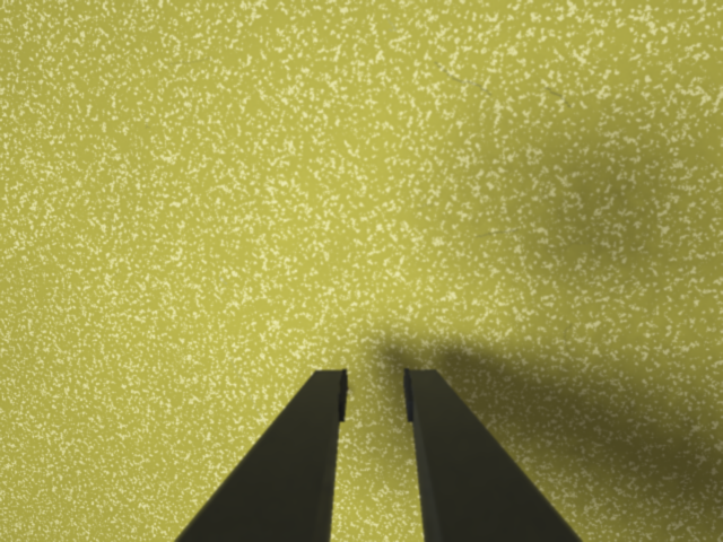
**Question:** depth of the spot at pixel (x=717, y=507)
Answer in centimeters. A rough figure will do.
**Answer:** It's 15 centimeters away.

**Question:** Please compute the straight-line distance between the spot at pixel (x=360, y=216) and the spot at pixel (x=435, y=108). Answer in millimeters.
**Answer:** Looks like 39 millimeters.

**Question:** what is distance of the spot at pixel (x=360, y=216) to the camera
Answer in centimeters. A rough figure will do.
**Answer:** 15 centimeters, roughly.

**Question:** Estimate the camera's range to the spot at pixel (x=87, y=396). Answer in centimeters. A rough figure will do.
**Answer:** The camera is 20 centimeters from the spot at pixel (x=87, y=396).

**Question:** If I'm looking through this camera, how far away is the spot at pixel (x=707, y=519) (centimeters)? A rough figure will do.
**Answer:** 15 centimeters or so.

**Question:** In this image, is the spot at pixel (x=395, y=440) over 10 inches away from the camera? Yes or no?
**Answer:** No.

